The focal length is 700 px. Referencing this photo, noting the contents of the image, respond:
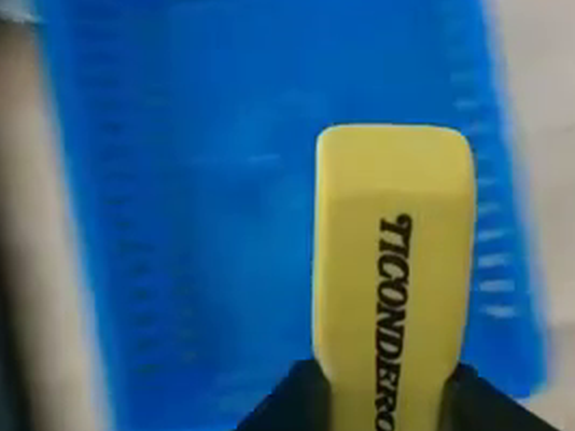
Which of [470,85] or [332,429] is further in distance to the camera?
[470,85]

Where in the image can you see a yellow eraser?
(395, 309)

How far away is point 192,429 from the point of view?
0.602 feet

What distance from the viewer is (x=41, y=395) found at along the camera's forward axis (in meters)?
0.24

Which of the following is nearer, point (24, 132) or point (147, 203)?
point (147, 203)

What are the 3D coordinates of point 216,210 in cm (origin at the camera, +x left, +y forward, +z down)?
(2.4, 23.9, -0.1)

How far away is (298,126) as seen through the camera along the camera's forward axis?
0.24 m

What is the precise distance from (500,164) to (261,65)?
97 millimetres

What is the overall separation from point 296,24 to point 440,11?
4.8cm

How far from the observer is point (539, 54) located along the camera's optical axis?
0.23 metres

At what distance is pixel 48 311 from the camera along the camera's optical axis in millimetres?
247

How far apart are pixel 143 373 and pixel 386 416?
113 mm

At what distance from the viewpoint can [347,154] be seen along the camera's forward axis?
0.09m

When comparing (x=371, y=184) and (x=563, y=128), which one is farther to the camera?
(x=563, y=128)

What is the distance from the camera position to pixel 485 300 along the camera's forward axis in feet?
0.60

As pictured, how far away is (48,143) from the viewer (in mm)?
252

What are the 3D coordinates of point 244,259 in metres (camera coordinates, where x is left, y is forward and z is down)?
(0.014, 0.236, 0.015)

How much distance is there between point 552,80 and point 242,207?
0.358 feet
